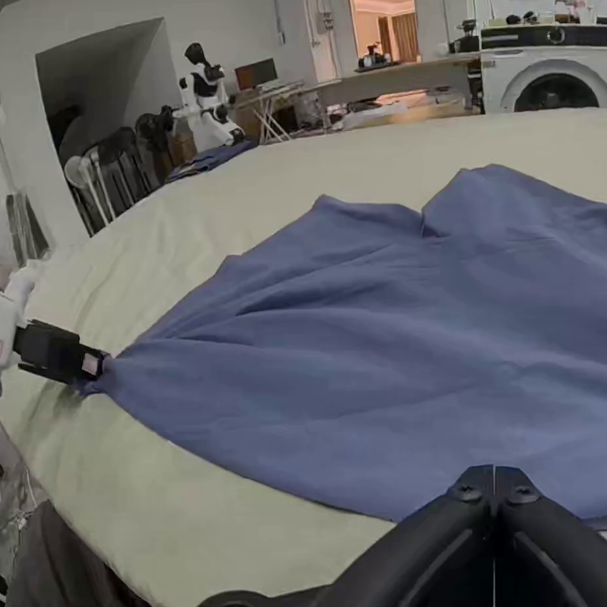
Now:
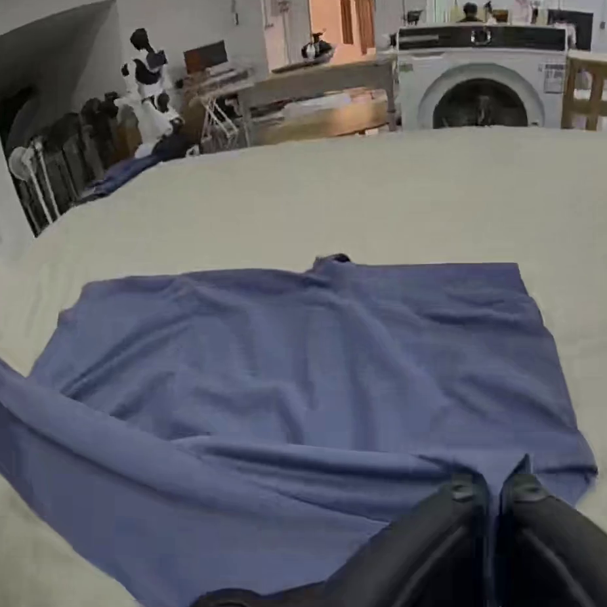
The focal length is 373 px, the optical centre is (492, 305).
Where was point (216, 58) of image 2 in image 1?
[267, 75]
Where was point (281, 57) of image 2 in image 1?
[329, 73]
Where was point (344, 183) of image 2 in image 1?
[482, 140]
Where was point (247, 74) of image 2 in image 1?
[297, 91]
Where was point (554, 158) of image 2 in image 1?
out of view
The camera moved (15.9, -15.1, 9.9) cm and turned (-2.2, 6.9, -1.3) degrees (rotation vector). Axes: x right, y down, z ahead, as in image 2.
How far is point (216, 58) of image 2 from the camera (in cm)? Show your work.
In image 1: (267, 75)
Lens distortion: too large to triangulate
Depth by eye ≈ 345.5 cm
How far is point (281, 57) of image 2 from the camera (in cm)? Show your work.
In image 1: (329, 73)
Lens distortion: too large to triangulate
Depth by eye ≈ 441.5 cm
